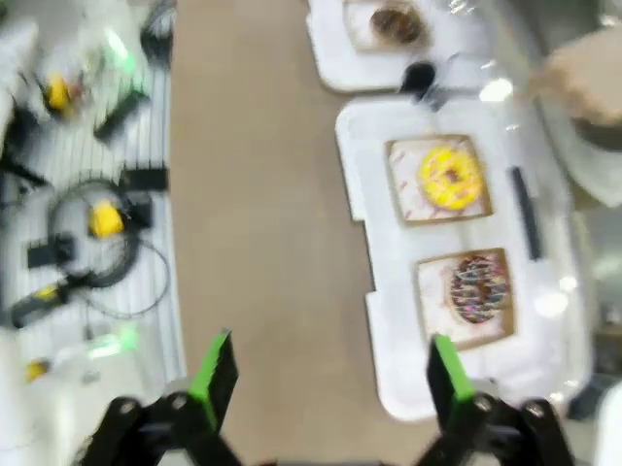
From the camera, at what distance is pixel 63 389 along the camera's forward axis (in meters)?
0.349

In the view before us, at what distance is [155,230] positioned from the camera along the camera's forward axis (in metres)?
0.615

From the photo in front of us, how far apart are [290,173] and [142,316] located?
37.9cm

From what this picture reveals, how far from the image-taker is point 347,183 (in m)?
0.469

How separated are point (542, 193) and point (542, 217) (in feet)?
0.136

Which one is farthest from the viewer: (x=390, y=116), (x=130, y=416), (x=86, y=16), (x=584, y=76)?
(x=86, y=16)

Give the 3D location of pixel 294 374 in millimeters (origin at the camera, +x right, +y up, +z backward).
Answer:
(-23, -178, -449)

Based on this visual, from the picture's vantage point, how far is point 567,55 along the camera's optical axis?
26.2 centimetres

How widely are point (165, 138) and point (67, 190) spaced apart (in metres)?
0.238

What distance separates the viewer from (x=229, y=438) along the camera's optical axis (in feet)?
1.407

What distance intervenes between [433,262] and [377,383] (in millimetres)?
186

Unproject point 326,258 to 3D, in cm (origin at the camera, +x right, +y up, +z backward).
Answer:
(1.9, -2.4, -47.7)

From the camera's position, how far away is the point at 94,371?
435 mm

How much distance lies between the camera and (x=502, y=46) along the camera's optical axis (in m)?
0.554

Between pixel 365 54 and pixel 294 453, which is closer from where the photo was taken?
pixel 294 453

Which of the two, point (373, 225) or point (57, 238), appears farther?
point (57, 238)

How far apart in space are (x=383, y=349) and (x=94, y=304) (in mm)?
535

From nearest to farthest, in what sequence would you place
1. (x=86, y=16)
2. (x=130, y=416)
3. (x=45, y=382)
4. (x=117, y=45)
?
(x=130, y=416) → (x=45, y=382) → (x=86, y=16) → (x=117, y=45)

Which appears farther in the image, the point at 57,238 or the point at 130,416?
the point at 57,238

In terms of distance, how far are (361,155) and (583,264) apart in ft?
1.481

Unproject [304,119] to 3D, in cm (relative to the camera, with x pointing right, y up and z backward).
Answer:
(-1.1, 18.5, -51.4)

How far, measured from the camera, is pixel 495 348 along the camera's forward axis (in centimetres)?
44.6

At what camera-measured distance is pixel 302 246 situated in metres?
0.479
